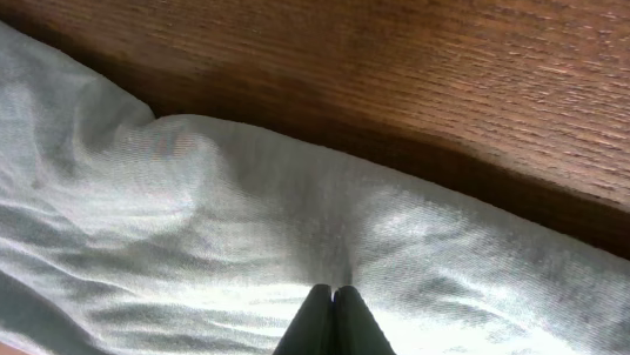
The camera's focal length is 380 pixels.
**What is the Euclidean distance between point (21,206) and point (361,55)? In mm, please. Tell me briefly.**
Going straight from point (21,206) to point (361,55) covers 142 mm.

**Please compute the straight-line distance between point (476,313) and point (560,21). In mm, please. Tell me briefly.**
A string stretched from point (476,313) to point (560,21) would measure 74 mm.

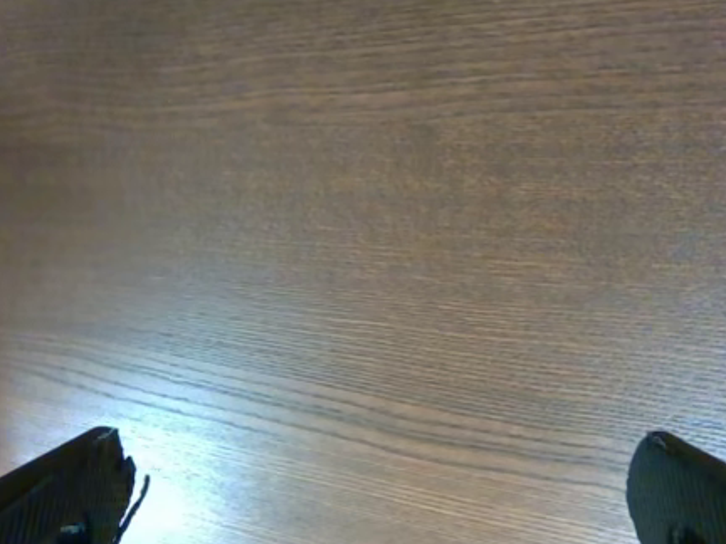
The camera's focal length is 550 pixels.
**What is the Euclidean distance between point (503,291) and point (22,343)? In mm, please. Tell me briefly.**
Going straight from point (503,291) to point (22,343) covers 334 mm.

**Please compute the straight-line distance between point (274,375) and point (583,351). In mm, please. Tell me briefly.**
A string stretched from point (274,375) to point (583,351) would measure 163 mm.

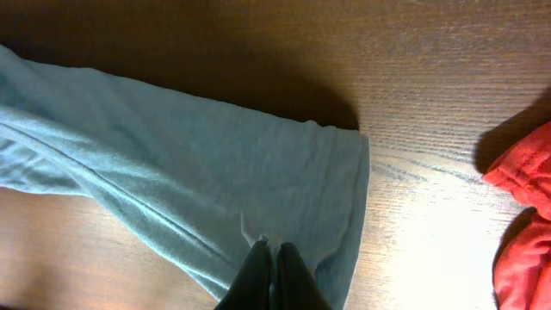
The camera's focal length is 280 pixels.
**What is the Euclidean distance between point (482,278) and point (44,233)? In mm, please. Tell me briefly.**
Going straight from point (482,278) to point (44,233) covers 477 mm.

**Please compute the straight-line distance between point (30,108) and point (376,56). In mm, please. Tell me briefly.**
A string stretched from point (30,108) to point (376,56) would measure 270 mm.

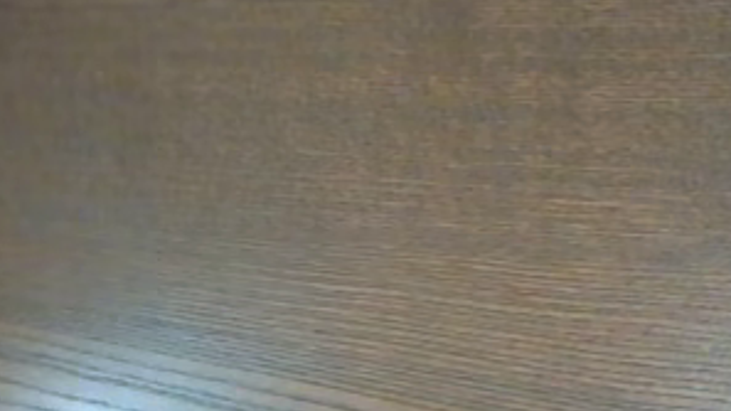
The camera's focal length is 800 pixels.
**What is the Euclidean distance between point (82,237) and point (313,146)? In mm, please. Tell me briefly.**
Going straight from point (82,237) to point (313,146) covers 112 mm.

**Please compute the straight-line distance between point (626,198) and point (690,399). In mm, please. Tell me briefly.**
A string stretched from point (626,198) to point (690,399) would measure 65 mm.

